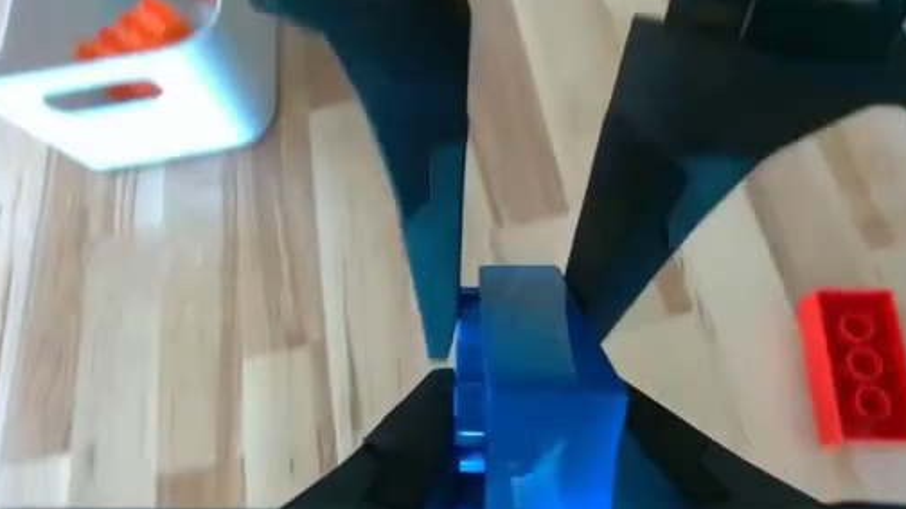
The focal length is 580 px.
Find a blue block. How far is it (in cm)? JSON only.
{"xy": [552, 401], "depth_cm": 7.7}
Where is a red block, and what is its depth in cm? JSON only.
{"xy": [865, 398], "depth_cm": 23.1}
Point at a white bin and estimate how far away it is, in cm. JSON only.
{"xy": [209, 114], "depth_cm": 30.5}
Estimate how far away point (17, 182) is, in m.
0.34
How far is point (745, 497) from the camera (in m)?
0.06
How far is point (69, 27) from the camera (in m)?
0.35
